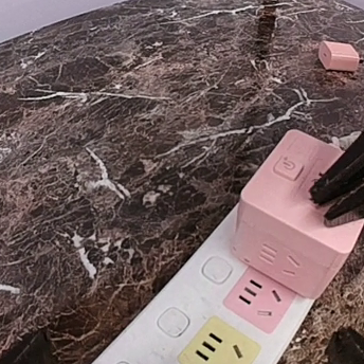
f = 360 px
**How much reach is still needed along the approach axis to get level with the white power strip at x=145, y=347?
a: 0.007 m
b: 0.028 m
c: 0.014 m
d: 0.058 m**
d

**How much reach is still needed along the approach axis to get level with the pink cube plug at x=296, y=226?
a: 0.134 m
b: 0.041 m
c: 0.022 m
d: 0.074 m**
d

